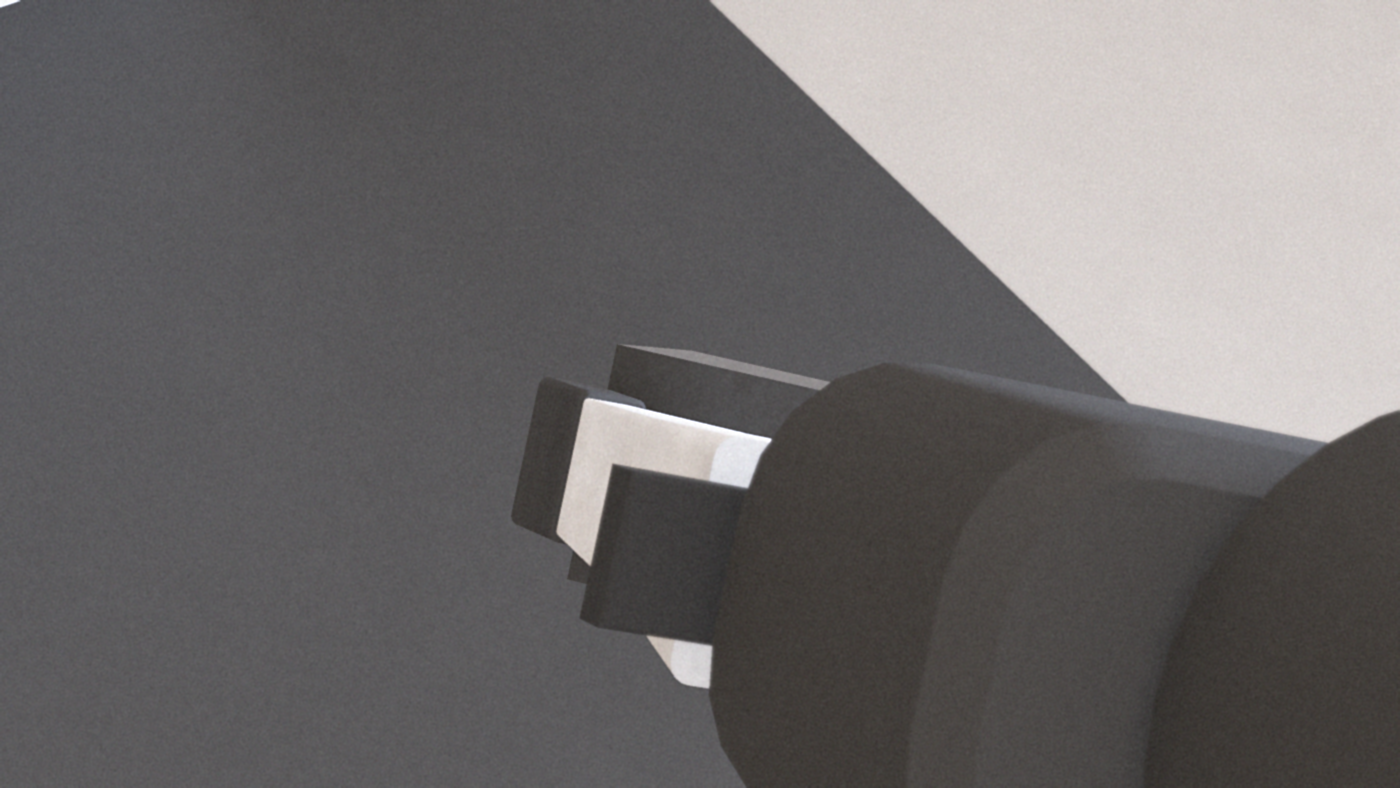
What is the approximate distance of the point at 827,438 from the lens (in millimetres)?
406

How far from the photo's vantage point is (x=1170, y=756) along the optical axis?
37.4cm

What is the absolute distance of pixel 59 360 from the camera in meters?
0.987

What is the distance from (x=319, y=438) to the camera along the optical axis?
97.9 centimetres

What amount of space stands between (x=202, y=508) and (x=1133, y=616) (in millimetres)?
599

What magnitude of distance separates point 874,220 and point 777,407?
539 mm

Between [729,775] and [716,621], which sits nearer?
[716,621]

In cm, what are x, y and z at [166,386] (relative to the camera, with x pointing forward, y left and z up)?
(98.5, 12.5, 0.2)

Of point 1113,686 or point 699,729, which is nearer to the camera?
point 1113,686

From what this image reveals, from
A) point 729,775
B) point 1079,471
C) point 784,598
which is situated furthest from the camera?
point 729,775

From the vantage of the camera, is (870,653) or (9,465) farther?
(9,465)

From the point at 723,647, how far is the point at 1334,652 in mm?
77

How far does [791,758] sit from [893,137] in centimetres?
197.6

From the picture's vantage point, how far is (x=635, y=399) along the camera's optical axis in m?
0.516

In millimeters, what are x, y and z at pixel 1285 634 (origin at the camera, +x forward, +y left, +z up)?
(363, -51, -21)

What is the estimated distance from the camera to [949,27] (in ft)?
8.015

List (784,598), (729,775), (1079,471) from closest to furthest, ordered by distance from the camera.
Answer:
(1079,471) < (784,598) < (729,775)

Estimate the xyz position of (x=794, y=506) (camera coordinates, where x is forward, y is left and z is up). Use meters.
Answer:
(0.405, -0.009, -0.011)

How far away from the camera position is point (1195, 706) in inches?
14.60

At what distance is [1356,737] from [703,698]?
1.936ft

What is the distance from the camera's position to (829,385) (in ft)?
1.367

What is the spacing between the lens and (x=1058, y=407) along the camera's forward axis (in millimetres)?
390

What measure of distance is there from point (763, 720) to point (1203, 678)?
0.169ft
